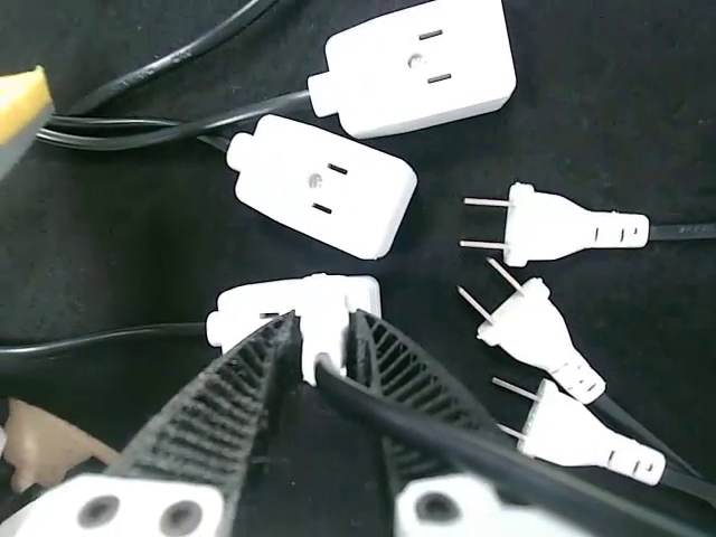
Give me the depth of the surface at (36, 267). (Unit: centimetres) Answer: Roughly 18.8cm from the viewpoint.
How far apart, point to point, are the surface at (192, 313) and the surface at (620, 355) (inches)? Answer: 5.5in
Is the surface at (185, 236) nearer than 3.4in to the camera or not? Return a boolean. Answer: false
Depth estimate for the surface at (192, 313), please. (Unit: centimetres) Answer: It's roughly 17.8cm from the lens.
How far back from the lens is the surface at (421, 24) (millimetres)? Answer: Estimated at 138mm.
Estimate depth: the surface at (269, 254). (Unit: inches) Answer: 6.7in, roughly.
